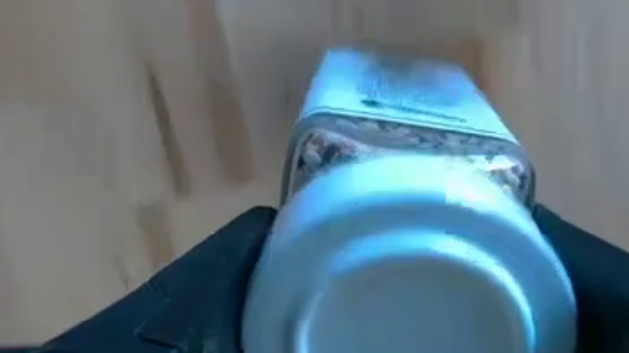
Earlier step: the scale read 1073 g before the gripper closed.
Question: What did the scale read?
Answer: The scale read 1073 g.

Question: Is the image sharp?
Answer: No, it's blurry

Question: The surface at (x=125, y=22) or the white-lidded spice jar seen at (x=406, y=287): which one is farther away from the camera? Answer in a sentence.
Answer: It would be the surface at (x=125, y=22).

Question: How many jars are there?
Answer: There is one jar.

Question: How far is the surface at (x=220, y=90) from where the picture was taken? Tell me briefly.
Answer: 175 millimetres or so.

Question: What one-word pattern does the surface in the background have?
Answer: Woodgrain

